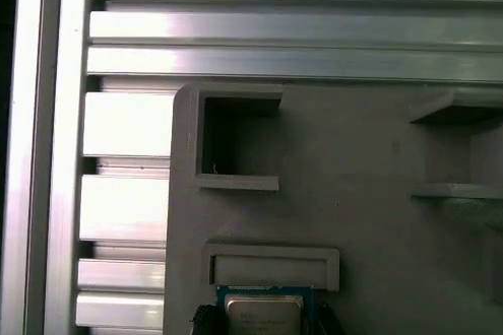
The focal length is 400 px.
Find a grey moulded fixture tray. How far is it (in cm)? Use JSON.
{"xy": [484, 141], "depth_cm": 16.6}
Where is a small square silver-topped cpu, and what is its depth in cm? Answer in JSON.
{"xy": [265, 324], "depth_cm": 14.6}
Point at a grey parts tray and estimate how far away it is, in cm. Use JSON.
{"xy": [432, 187], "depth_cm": 16.1}
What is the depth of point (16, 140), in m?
0.192
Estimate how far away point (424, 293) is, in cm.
17.8
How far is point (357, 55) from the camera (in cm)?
19.1
